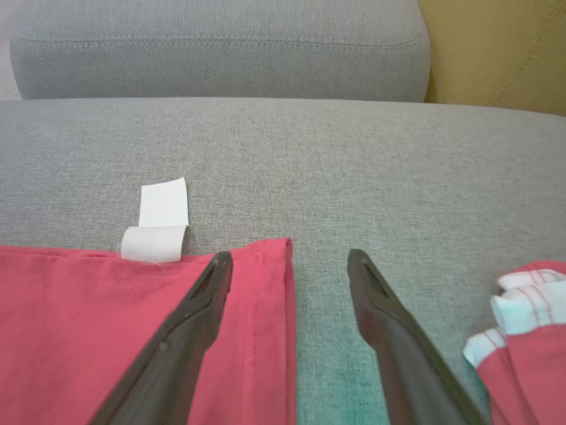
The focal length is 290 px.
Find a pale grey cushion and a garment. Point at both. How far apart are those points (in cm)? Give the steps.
Pale grey cushion: at (330, 49), depth: about 33.3 cm
Garment: at (34, 319), depth: about 11.8 cm
Difference across the image: about 29.7 cm
Depth difference = 33.3 - 11.8 = 21.5 cm
Straight-line distance = sqrt(difference across the image^2 + depth difference^2) = sqrt(29.7^2 + 21.5^2) = 36.7 cm
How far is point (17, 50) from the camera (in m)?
0.328
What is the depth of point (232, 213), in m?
0.160
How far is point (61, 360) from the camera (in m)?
0.112
